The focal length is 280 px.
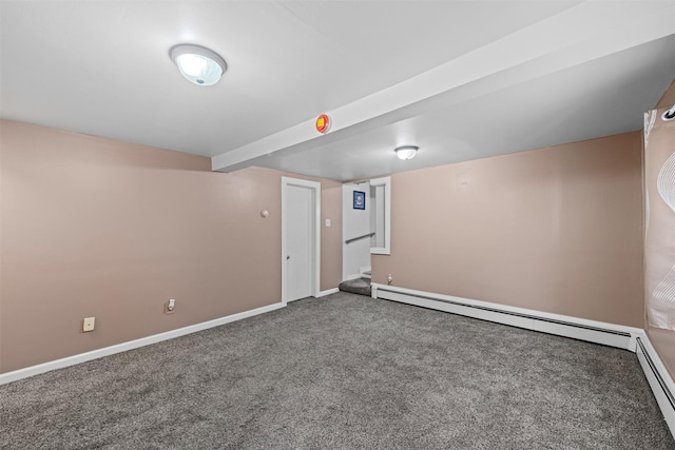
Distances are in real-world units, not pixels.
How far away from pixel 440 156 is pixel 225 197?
9.91 ft

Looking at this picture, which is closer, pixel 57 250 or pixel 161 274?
pixel 57 250

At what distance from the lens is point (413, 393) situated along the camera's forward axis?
7.23ft

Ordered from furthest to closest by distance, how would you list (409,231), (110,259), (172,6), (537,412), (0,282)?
1. (409,231)
2. (110,259)
3. (0,282)
4. (537,412)
5. (172,6)

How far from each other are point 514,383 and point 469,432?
0.84m

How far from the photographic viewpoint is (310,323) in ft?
12.6

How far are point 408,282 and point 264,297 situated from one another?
2.38 metres

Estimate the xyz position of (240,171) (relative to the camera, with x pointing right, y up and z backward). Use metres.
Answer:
(-1.41, 0.78, -4.11)

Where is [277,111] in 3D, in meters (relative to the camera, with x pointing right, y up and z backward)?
(-0.49, 0.93, -2.30)

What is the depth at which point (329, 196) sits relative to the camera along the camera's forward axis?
17.9 ft

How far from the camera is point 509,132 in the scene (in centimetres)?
284

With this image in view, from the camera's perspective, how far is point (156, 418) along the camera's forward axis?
1.94 m

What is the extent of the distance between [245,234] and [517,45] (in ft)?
12.1

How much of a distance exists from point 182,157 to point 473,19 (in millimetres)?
3393

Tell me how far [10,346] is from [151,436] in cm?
185

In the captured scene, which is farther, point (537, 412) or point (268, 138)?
point (268, 138)

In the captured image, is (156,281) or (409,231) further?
(409,231)

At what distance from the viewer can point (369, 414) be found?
77.3 inches

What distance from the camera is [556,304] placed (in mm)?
3352

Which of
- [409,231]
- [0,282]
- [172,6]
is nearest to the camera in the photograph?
[172,6]

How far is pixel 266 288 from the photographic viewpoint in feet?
14.4

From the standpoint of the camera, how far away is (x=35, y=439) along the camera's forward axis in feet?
5.78

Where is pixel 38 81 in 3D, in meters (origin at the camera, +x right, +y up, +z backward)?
(-1.95, 0.93, -1.83)
